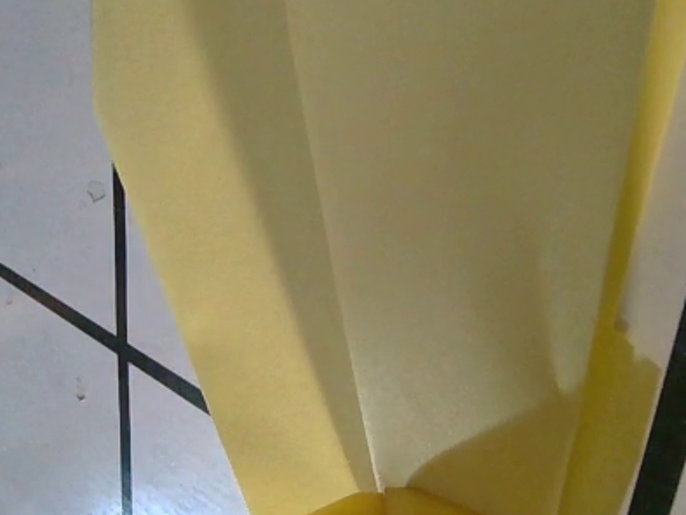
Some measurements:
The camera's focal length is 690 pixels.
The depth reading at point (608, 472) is 71 millimeters.
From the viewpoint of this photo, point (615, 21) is 63 millimeters away.
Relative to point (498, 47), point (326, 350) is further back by 26 millimeters.
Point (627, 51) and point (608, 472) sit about 43 millimeters from each other.
